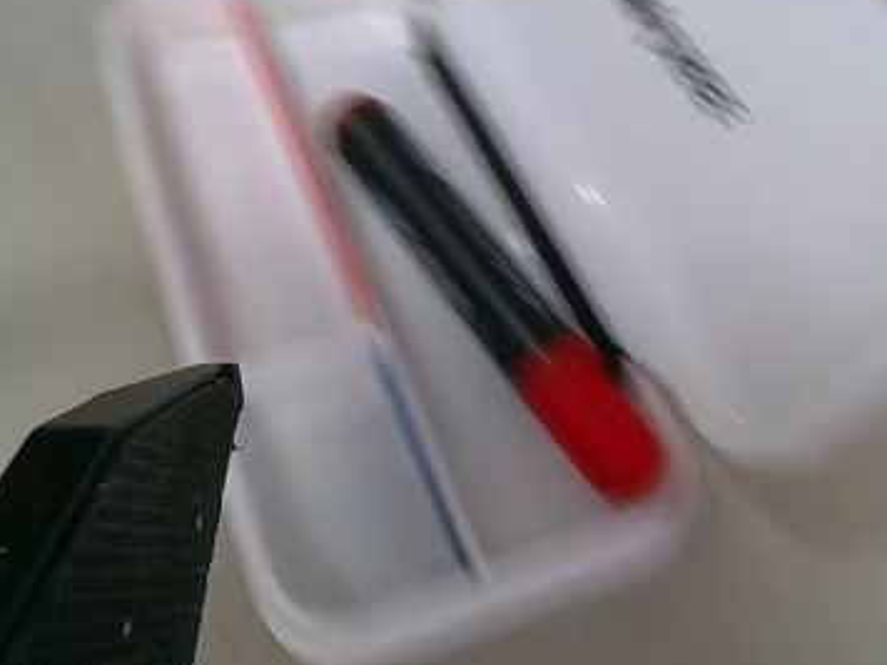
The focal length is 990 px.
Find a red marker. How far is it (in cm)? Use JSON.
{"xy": [551, 362], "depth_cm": 19.8}
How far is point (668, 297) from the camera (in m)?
0.202
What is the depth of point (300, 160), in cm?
25.0
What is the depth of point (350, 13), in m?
0.283
